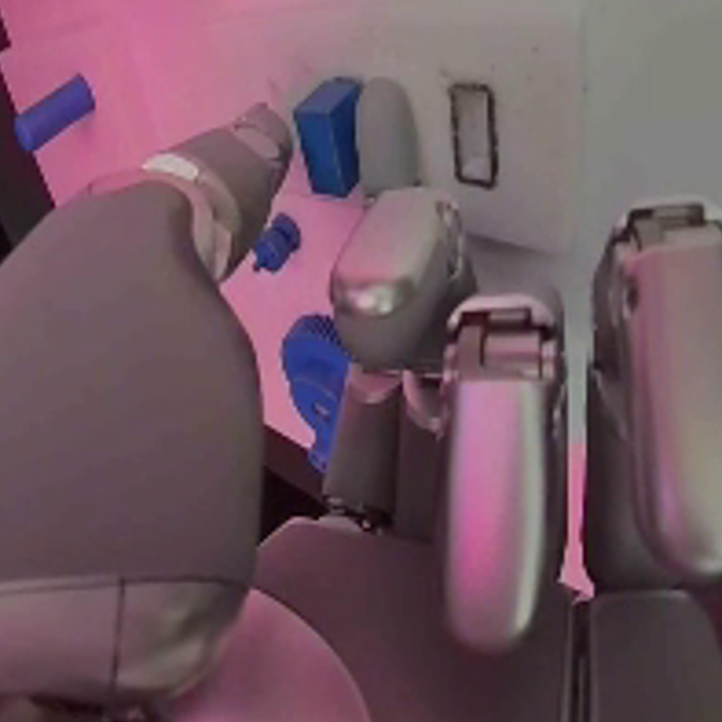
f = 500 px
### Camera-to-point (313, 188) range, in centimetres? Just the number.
13.3

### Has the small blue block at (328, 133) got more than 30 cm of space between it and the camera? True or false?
False

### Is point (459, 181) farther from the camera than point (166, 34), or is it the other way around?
point (166, 34)

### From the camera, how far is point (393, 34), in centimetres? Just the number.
11.4

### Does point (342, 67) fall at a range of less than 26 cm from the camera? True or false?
True

